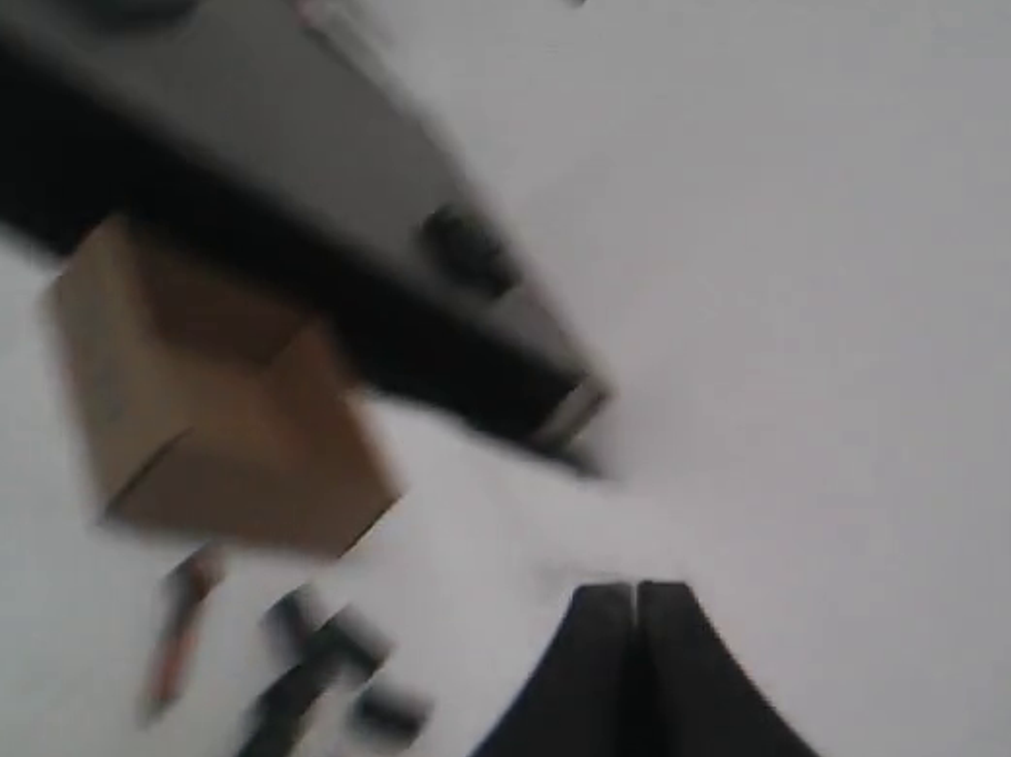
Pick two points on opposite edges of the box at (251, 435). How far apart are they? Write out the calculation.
Physical size ~ 18.6 cm
Endpoints: (60, 337), (388, 506)
Apparent size = sqrt((388 - 60)**2 + (506 - 337)**2) = 369 px
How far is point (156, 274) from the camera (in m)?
0.523
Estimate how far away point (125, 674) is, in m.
0.381
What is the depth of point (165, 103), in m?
0.631
